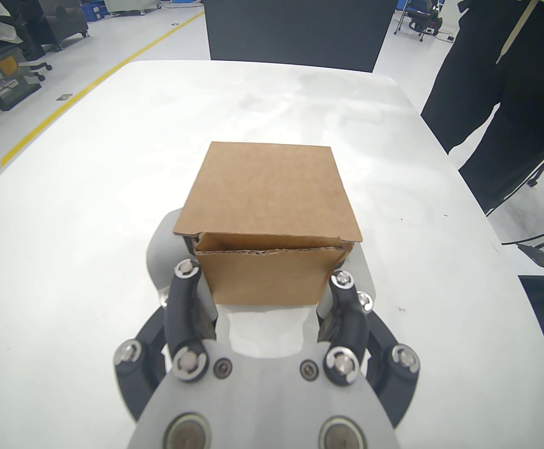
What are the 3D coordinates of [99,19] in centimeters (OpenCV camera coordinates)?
(-341.6, -427.0, 363.5)

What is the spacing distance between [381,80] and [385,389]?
1.765 ft

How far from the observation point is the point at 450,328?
0.483 feet

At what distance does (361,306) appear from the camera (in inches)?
3.25

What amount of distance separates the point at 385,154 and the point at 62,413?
398 millimetres

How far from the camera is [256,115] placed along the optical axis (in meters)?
0.309

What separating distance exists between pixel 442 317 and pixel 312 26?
1.055 m

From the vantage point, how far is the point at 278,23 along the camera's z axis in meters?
0.756

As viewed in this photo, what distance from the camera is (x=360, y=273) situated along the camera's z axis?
10.3cm

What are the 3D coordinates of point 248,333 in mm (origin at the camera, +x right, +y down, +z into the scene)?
(-12, 77, 147)

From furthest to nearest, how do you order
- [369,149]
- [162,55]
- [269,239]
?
1. [162,55]
2. [369,149]
3. [269,239]

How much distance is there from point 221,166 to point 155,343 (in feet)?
0.322

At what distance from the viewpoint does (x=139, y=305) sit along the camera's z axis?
157 millimetres

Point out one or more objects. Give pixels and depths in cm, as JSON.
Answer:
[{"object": "counter", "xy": [84, 169], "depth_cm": 23.8}, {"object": "carton", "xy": [273, 187], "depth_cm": 11.5}]

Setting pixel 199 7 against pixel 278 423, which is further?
pixel 199 7

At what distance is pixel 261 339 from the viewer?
0.144m

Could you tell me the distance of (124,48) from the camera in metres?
2.459

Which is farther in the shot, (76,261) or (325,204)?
(76,261)
